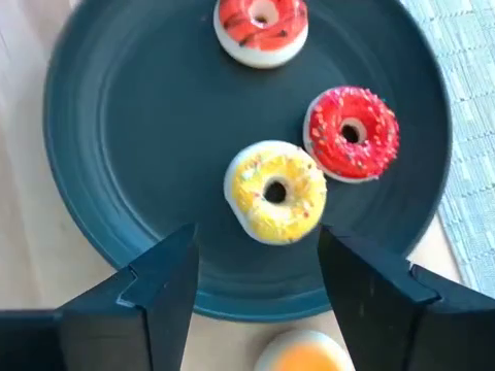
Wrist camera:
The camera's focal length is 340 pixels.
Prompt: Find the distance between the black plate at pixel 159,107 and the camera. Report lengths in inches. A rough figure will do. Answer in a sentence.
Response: The black plate has a depth from the camera of 7 inches.

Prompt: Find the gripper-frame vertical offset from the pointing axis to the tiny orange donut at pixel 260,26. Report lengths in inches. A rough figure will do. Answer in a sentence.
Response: For the arm to point straight at the tiny orange donut at pixel 260,26, its up/down shift in the gripper's frame is 3 inches up.

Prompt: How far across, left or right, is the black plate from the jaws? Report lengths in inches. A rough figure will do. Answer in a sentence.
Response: Measured sideways from the fingers, the position of the black plate is 2 inches to the left.

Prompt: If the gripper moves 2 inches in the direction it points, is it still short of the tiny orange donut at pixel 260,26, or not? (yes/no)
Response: yes

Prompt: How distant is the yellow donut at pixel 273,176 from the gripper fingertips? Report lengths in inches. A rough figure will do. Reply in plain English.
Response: Distance from the fingertips to the yellow donut at pixel 273,176: 2 inches.

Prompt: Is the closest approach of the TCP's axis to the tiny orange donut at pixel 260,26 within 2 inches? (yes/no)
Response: no

